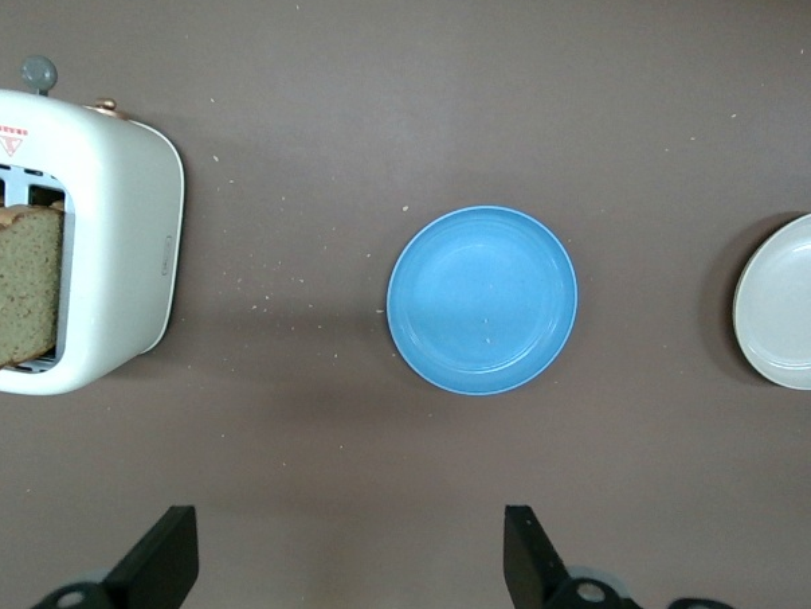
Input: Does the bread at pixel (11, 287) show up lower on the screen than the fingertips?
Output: no
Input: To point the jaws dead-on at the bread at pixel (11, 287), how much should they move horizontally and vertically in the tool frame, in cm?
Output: left: 23.9, then up: 6.8
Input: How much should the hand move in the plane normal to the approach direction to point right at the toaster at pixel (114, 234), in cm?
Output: left: 19.2, then up: 10.5
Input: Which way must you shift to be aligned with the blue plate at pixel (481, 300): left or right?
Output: right
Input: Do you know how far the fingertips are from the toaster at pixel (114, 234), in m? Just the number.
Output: 0.319
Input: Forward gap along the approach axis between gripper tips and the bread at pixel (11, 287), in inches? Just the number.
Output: 7.3
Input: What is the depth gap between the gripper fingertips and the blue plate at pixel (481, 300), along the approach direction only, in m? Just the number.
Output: 0.394
